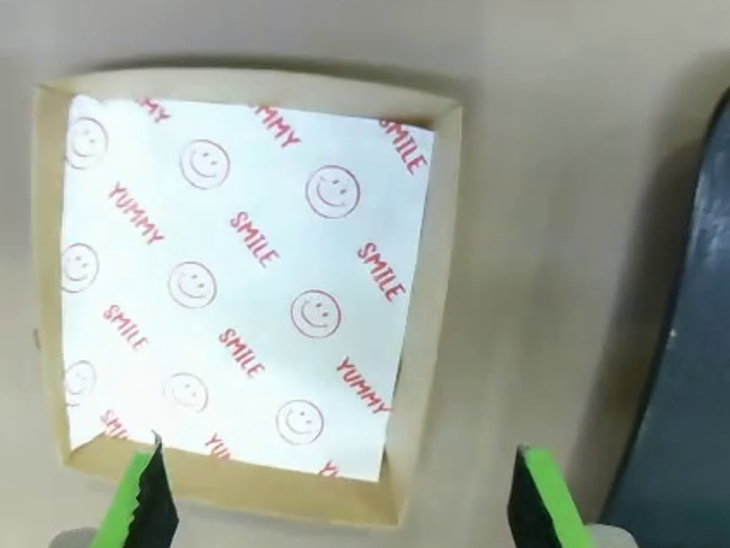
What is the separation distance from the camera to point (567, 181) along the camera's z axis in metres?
0.197

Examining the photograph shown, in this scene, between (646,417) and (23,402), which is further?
(23,402)

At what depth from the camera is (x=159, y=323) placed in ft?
0.718

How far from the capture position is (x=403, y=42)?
0.620 feet

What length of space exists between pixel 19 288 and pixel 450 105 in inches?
7.08

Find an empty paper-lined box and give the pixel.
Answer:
(241, 295)

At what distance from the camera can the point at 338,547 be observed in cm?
24.8

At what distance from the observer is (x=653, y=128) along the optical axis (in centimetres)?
18.9

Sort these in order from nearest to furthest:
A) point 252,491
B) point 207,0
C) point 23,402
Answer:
point 207,0 < point 252,491 < point 23,402

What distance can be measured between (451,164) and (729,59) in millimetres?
106

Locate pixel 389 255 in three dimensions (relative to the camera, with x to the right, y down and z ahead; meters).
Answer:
(0.008, -0.006, 0.204)

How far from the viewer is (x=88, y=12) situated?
19.3 centimetres

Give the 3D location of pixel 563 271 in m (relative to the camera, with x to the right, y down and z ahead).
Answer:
(0.068, -0.001, 0.206)

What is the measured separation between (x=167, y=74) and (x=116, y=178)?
44 millimetres

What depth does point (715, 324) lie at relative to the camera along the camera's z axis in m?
0.201

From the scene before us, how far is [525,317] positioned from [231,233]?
0.105 m

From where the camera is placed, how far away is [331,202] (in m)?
0.201

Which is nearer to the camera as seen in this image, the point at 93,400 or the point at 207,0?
the point at 207,0
